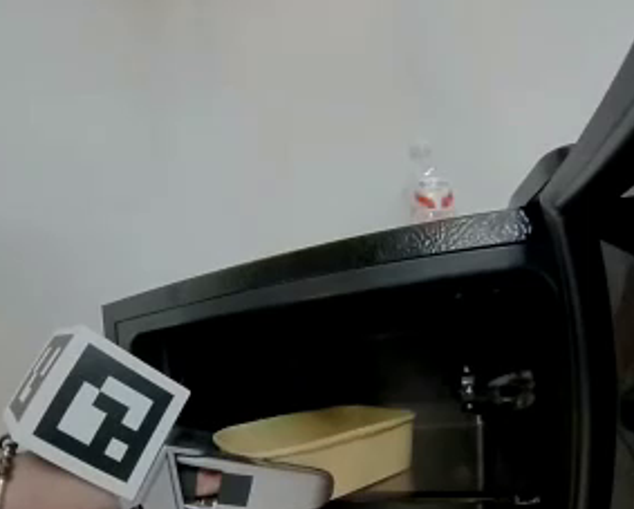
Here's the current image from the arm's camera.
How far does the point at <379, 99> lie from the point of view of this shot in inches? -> 25.4 inches
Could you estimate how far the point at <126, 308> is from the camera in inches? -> 10.8 inches
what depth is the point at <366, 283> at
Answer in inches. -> 8.1 inches
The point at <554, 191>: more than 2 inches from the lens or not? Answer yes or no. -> Yes
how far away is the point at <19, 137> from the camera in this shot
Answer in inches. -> 22.2 inches
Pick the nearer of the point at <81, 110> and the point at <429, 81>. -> The point at <429, 81>
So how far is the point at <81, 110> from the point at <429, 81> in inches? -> 28.9 inches
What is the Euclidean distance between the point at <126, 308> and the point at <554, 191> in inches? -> 12.4 inches
